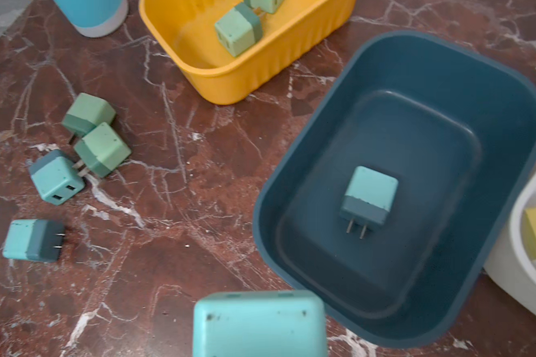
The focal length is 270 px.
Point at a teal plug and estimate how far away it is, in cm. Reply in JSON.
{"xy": [370, 193], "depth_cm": 25.4}
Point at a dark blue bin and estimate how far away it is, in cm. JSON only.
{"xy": [429, 114], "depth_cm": 29.3}
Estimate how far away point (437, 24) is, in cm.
32.9
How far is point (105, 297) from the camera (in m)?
0.29
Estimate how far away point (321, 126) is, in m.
0.26
